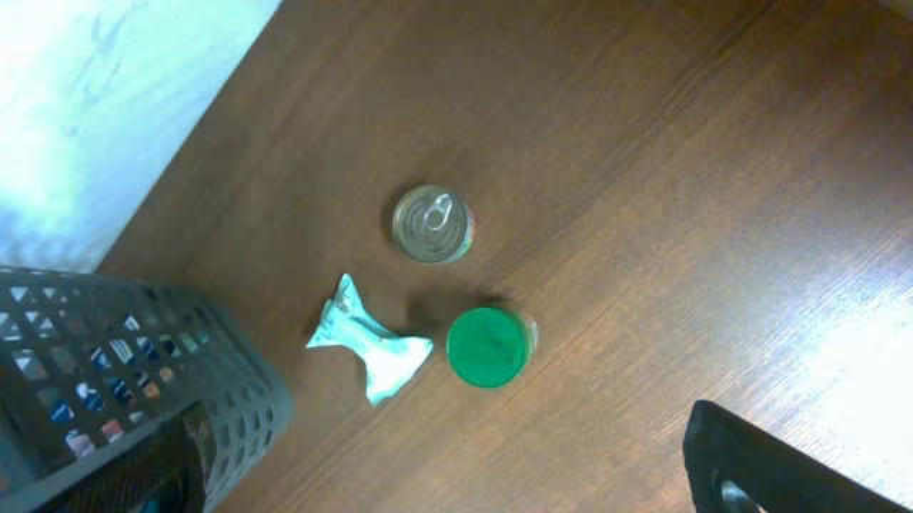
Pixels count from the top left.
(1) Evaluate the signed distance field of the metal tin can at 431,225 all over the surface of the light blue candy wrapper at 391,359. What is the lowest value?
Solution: 63 millimeters
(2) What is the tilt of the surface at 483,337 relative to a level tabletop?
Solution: 1°
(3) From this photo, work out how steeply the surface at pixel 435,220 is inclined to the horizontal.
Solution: 3°
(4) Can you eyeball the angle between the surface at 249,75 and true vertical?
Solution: 90°
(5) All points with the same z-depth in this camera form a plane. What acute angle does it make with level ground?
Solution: 17°
